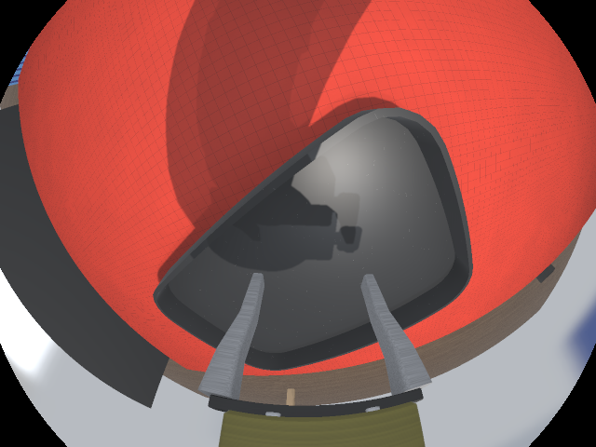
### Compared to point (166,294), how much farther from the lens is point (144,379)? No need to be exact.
About 0.12 m

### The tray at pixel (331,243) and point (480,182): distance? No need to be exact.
About 0.14 m

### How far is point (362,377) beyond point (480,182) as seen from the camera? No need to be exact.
About 1.80 m

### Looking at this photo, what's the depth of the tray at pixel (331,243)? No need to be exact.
About 0.15 m

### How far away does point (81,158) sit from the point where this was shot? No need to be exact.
About 0.11 m

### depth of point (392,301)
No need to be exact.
About 0.18 m

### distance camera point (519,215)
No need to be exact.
About 0.13 m

